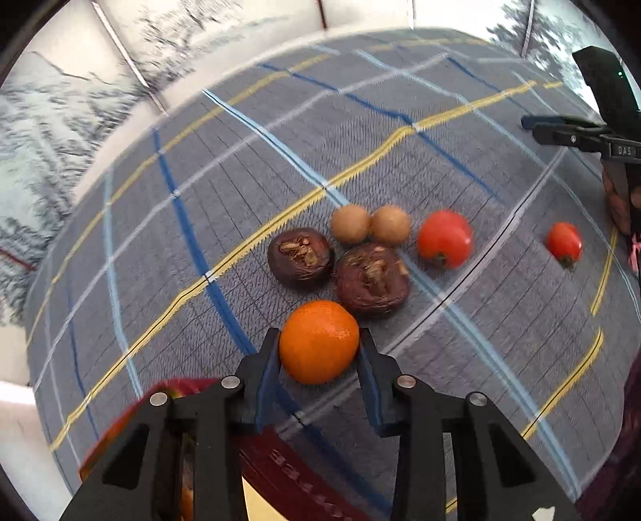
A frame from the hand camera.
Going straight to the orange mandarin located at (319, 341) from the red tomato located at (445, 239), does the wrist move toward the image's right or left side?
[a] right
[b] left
[b] left
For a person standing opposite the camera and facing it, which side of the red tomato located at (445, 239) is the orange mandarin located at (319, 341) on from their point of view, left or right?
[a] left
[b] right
[b] right
